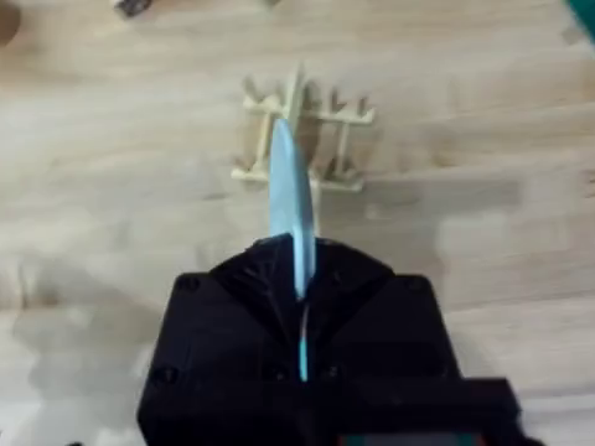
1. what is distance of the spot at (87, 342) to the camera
around 461 millimeters
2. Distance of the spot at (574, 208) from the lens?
around 427 millimeters
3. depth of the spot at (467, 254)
around 433 millimeters
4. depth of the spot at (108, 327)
around 459 millimeters
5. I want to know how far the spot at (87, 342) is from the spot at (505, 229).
around 427 millimeters
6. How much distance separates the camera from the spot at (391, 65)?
around 448 millimeters
